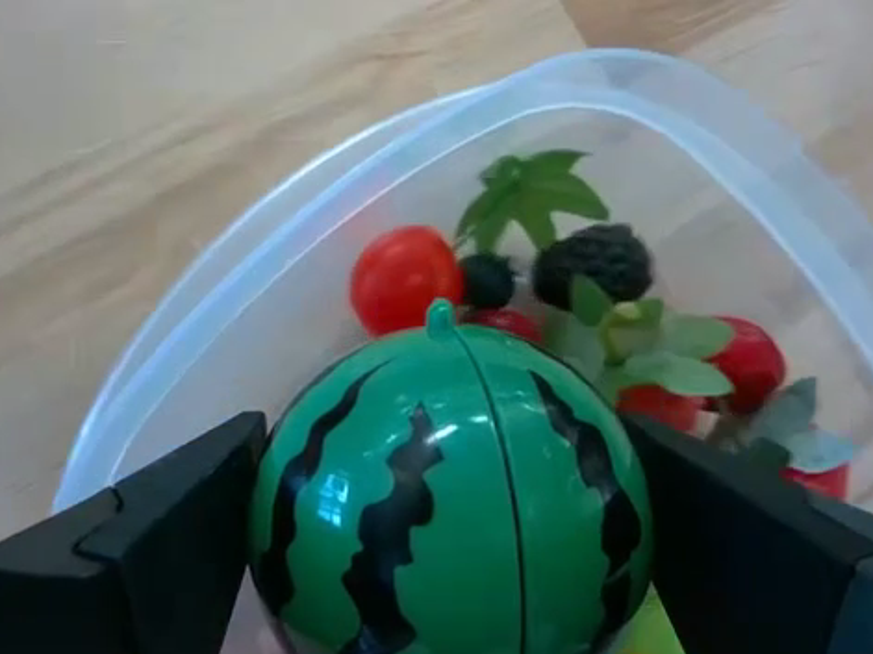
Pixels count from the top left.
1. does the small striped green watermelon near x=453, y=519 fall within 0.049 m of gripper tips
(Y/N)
Y
